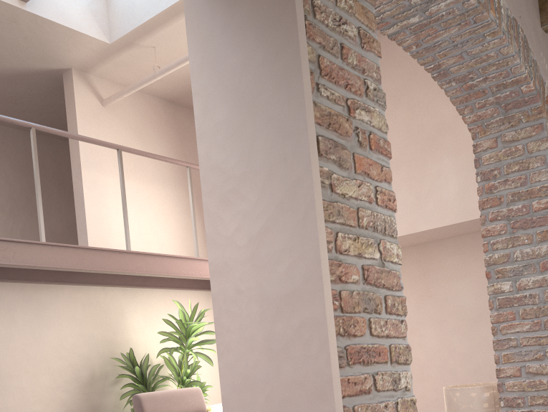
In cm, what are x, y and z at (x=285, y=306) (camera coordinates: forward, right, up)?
(168, 3, -26)

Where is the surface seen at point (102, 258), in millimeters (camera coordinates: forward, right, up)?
(5686, -1490, -452)

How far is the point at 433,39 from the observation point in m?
3.20

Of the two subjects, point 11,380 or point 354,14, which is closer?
point 354,14

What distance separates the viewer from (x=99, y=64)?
701 centimetres

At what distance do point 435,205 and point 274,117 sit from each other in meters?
4.86

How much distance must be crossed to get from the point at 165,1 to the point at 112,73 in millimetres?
1321

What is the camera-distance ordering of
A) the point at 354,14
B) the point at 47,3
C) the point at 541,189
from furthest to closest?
the point at 47,3
the point at 541,189
the point at 354,14

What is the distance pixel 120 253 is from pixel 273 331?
14.4ft

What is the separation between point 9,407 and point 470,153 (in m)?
4.72

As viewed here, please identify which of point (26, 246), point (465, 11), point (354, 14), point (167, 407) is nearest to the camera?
point (354, 14)

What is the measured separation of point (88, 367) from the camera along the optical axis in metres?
6.08

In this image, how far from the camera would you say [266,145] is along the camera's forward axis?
1794mm

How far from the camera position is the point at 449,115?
645cm

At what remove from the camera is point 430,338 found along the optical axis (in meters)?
6.92

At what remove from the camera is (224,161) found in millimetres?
1882

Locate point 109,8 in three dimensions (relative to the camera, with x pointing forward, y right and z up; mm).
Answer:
(6710, -1553, 1809)

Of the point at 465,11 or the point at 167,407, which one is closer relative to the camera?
the point at 465,11

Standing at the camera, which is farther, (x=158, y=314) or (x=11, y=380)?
(x=158, y=314)

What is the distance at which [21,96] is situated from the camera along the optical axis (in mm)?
7505

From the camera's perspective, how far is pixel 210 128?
1.93 m

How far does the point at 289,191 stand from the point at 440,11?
1.63 m

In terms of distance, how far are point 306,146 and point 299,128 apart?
0.18 ft
